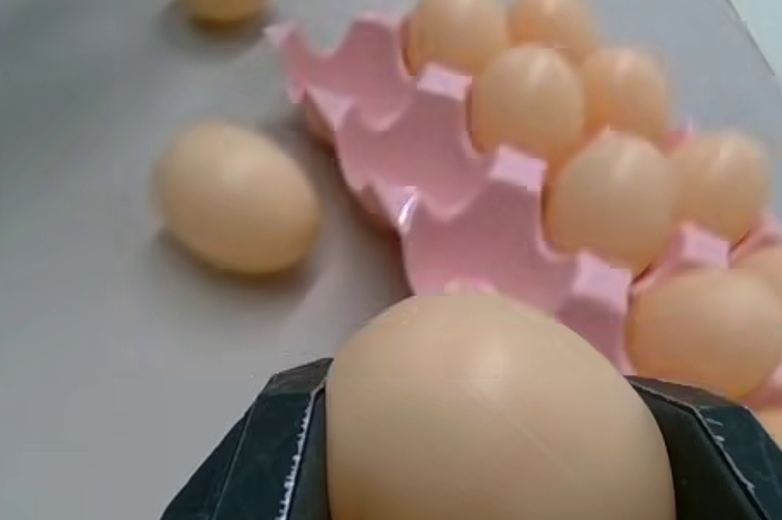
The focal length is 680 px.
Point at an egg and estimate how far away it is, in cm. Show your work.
Pixel: (500, 481)
Edge pixels: (327, 479), (668, 470)
Size in pixels = √((668 - 327)² + (479 - 470)²) = 341 px
Physical size ≈ 4.0 cm
Distance from the camera = focal length × physical size / size in pixels = 680 × 4.0 / 341 = 8.0 cm
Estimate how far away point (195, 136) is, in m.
0.186
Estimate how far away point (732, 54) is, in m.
0.372
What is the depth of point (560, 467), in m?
0.074
